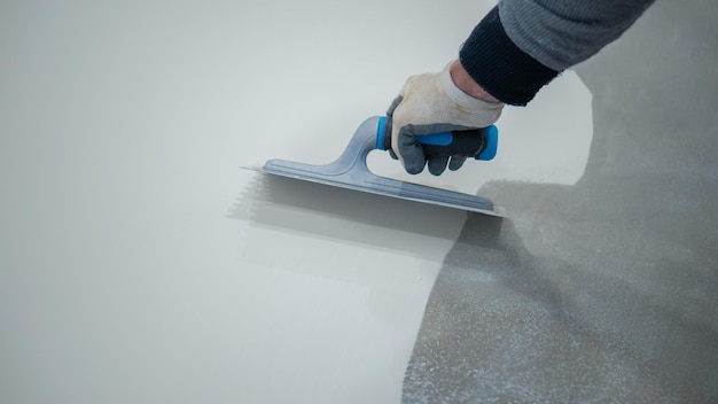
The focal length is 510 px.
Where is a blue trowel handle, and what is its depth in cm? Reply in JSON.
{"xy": [449, 141], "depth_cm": 55.8}
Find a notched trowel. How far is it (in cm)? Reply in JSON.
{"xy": [388, 186], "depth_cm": 60.9}
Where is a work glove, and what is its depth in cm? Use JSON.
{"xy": [434, 117], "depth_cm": 52.4}
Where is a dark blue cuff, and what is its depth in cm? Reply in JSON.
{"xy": [502, 63], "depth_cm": 45.3}
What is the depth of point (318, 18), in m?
0.76
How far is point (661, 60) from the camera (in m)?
0.78
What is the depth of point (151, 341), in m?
0.58
